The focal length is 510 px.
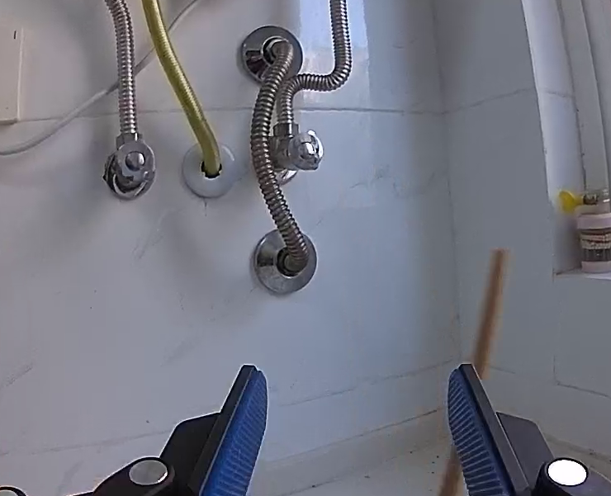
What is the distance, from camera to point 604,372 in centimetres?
40.4

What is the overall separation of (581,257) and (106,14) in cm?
51.7

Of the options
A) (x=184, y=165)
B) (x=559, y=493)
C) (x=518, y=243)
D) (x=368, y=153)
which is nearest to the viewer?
(x=559, y=493)

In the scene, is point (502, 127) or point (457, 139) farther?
point (457, 139)

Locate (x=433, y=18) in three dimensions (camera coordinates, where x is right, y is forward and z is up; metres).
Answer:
(0.153, 0.570, 0.286)

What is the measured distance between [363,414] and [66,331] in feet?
1.07

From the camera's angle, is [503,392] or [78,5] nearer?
[78,5]

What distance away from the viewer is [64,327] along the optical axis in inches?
16.48

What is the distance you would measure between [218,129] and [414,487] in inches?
16.20

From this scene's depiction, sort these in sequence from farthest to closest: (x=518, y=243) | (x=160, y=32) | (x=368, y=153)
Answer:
1. (x=368, y=153)
2. (x=518, y=243)
3. (x=160, y=32)

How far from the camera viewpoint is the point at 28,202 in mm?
402

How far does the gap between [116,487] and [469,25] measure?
57.5 centimetres

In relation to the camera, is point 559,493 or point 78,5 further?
point 78,5

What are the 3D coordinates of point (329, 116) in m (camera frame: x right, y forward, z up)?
(0.024, 0.518, 0.137)

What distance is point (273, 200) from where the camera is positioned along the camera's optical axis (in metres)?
0.41

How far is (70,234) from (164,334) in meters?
0.13

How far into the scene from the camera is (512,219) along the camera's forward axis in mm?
501

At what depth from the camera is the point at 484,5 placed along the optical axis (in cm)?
49.3

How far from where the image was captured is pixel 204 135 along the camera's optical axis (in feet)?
1.43

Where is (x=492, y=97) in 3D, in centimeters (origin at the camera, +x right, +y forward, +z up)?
(19.8, 50.3, 16.3)

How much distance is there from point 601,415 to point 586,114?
30.9cm

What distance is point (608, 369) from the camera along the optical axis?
0.40 meters

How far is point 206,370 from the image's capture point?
1.550 feet
